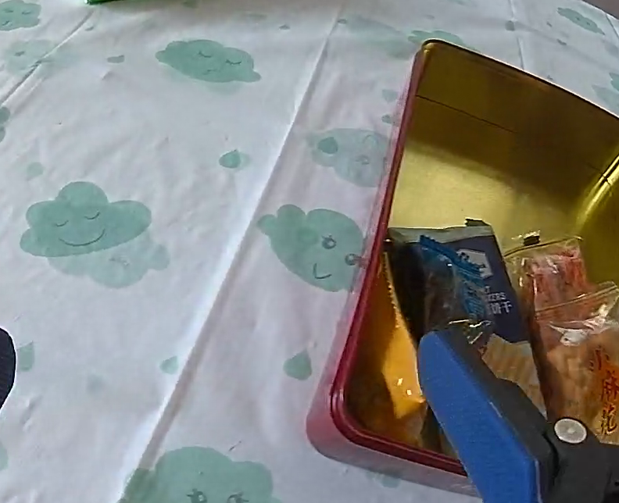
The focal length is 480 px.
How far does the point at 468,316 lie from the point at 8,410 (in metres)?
0.195

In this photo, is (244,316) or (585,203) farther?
(585,203)

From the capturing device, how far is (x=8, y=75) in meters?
0.266

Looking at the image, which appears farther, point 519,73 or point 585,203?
point 585,203

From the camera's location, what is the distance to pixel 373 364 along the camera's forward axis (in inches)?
6.62

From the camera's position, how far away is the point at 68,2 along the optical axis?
1.042 feet

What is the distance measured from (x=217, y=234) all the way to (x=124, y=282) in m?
0.051

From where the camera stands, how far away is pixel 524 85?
27.8 centimetres

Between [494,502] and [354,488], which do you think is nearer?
[494,502]

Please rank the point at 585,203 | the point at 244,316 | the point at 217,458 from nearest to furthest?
the point at 217,458, the point at 244,316, the point at 585,203

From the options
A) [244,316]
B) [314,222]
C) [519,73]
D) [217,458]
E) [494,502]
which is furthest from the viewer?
[519,73]

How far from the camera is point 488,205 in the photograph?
27.5cm

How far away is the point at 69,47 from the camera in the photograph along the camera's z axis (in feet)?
0.943

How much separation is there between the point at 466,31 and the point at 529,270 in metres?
0.251

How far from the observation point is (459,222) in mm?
265

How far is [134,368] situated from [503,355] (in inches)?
6.42

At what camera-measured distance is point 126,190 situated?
0.778 ft

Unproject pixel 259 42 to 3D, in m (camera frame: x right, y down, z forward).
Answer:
(-0.032, -0.148, 0.319)

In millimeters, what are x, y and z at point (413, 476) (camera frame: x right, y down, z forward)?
(47, 96, 188)

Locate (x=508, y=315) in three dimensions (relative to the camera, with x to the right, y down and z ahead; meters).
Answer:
(0.096, 0.032, 0.217)

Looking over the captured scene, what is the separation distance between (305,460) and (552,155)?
262 mm

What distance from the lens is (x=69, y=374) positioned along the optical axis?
0.604 feet

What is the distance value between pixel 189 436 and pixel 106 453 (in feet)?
0.114
